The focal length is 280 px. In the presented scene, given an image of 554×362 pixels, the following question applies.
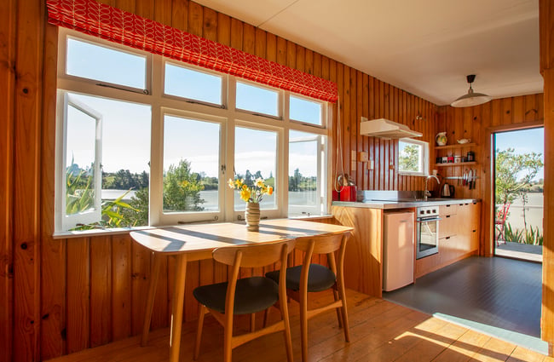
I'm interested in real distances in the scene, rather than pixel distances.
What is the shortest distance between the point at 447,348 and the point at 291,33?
290 cm

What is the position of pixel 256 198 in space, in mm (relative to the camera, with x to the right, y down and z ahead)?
(-167, 136, 2262)

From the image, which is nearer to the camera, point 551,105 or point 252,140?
point 551,105

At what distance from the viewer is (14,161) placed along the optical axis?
64.5 inches

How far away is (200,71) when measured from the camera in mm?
2426

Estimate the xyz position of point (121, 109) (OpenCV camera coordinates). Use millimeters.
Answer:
(-1155, -532, 2105)

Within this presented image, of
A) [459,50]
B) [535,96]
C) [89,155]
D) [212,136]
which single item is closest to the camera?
[89,155]

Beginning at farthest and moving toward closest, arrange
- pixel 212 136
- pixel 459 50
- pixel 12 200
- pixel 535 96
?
pixel 535 96, pixel 459 50, pixel 212 136, pixel 12 200

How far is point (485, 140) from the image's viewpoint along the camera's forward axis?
4.68 m

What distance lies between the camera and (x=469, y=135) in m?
4.88

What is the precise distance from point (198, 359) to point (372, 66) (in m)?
3.53

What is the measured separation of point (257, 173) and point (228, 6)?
146 cm

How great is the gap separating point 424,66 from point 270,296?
3.39 metres

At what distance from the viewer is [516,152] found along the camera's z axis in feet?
14.9

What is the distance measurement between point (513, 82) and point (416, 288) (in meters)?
3.18

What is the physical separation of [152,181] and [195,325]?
3.79 feet

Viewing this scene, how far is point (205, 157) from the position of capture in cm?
247

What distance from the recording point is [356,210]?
301 centimetres

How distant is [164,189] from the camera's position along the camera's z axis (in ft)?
7.37

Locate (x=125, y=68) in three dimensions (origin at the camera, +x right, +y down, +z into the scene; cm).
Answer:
(-111, -83, 208)

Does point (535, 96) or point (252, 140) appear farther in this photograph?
point (535, 96)

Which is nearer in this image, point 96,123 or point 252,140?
point 96,123

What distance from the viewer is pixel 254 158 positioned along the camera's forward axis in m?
2.79
